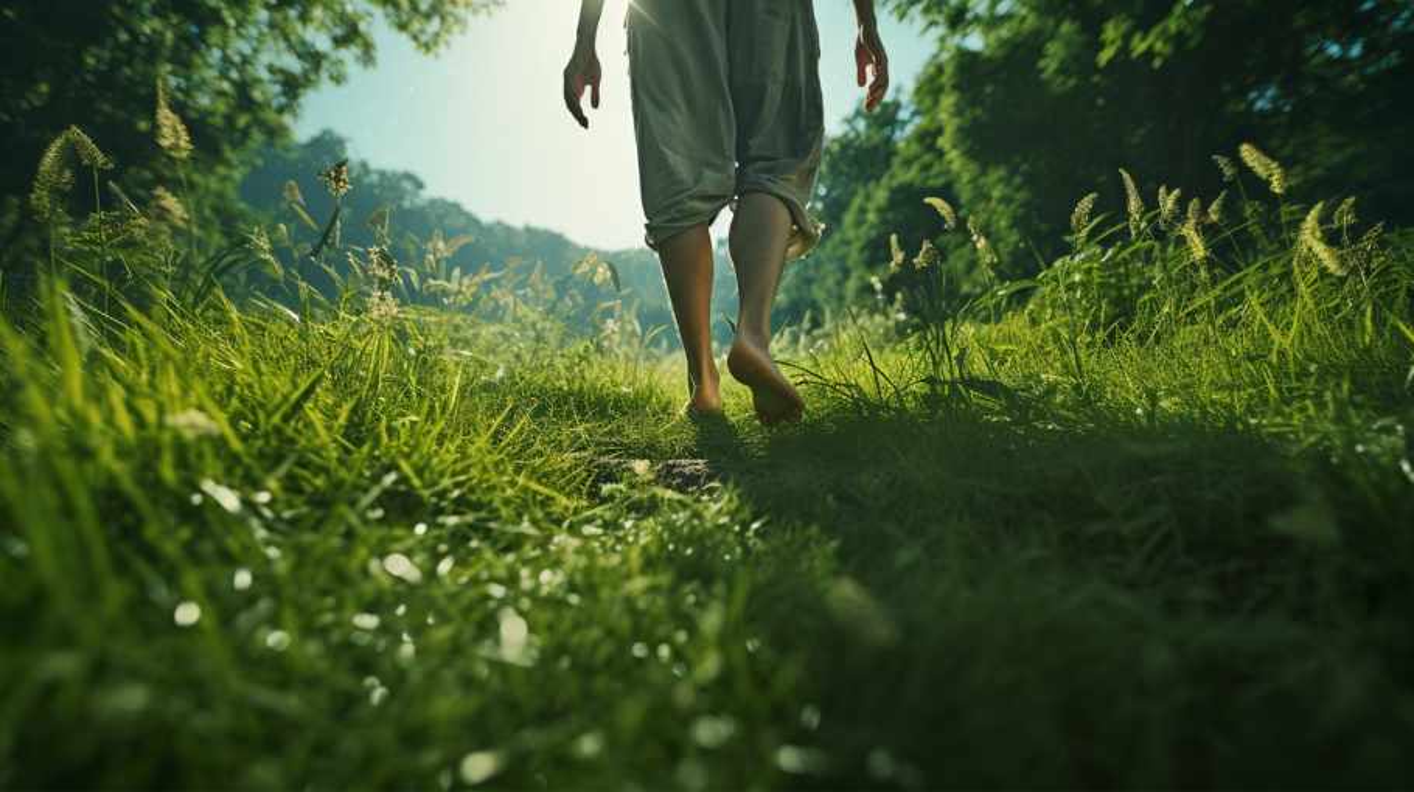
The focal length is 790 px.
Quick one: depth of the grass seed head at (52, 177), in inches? Roughly 34.3 inches.
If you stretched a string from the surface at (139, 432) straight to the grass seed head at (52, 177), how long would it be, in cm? Roughly 47.3 centimeters.
